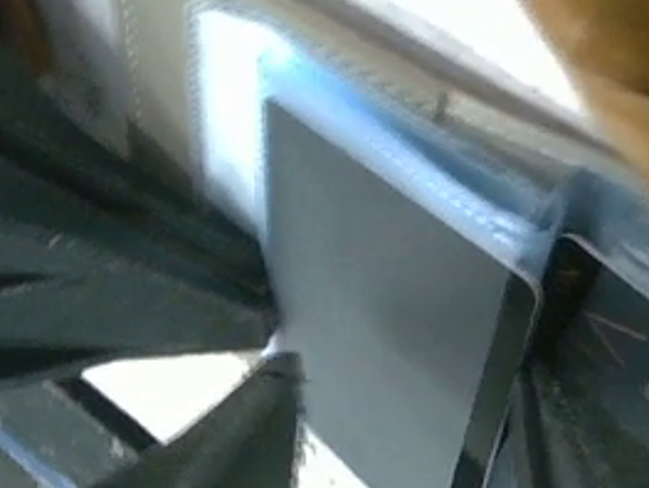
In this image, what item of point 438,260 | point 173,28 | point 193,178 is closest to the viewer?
point 438,260

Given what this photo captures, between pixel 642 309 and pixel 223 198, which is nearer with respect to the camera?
pixel 642 309

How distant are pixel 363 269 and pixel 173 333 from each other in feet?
0.144

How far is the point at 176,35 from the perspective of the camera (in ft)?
0.537

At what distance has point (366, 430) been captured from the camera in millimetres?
184

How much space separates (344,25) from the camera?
0.483 feet

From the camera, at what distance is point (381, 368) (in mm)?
168

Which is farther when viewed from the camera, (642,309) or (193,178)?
(193,178)

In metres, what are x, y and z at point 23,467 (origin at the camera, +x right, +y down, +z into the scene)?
(-0.108, 0.081, 0.367)

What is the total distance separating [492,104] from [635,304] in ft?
0.121

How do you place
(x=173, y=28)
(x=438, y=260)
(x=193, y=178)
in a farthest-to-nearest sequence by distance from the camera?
1. (x=193, y=178)
2. (x=173, y=28)
3. (x=438, y=260)

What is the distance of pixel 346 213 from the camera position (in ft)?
0.496

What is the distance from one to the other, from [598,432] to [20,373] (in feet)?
0.382

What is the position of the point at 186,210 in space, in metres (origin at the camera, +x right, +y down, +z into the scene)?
(-0.024, -0.006, 0.177)

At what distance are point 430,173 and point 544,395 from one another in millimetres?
35

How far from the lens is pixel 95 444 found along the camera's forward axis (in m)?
0.322

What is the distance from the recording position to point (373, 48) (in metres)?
0.145

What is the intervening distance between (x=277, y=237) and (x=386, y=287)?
26 mm

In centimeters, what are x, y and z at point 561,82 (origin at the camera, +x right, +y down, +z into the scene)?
(3.2, -2.2, 12.9)

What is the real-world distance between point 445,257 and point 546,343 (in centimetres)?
3.0

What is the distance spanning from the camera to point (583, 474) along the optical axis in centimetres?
9.2

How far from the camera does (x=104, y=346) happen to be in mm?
183

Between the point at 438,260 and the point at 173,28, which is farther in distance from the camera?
the point at 173,28
